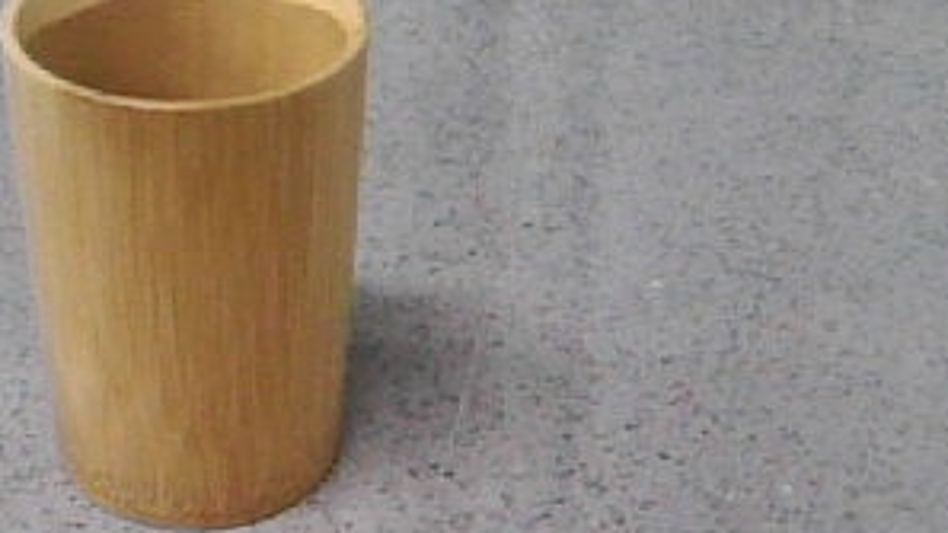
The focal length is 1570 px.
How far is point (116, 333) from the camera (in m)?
0.36
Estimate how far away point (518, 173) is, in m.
0.55
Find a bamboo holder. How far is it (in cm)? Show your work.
Location: (186, 75)
Edges: (30, 232), (355, 232)
Apparent size = 355 − 30 = 325 px
True size ≈ 7.6 cm
Distance = focal length × true size ÷ apparent size = 1570 × 7.6 ÷ 325 = 36.7 cm
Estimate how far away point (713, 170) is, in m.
0.55
